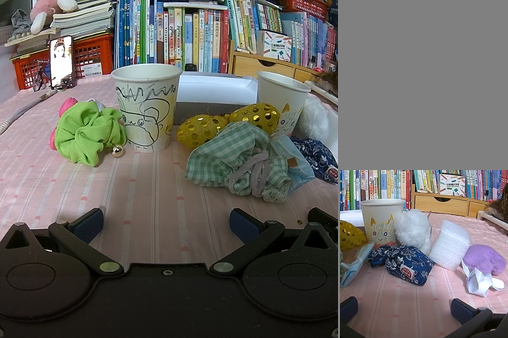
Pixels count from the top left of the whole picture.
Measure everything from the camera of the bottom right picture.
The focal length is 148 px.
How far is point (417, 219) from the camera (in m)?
0.20
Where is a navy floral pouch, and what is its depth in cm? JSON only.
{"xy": [405, 263], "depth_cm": 18.2}
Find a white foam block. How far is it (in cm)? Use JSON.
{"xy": [449, 245], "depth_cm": 19.8}
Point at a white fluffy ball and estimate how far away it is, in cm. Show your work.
Pixel: (414, 229)
Opposite edges: (395, 234), (430, 231)
Apparent size = sqrt((430 - 395)^2 + (234 - 231)^2) = 35 px
True size ≈ 5.2 cm
Depth = focal length * true size / apparent size = 148 * 5.2 / 35 = 22.0 cm
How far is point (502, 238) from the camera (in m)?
0.37
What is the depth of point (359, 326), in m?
0.13
